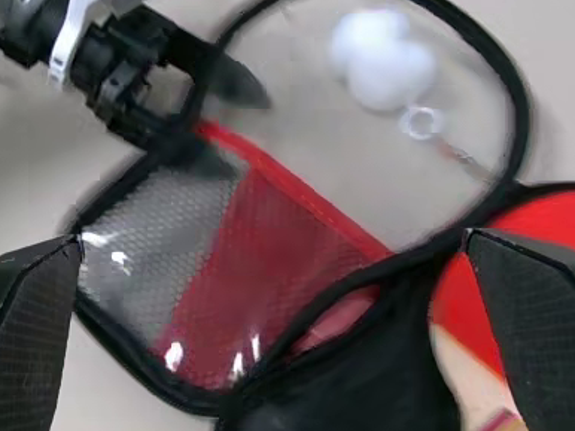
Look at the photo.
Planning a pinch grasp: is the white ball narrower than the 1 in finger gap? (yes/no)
No
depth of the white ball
14.0 in
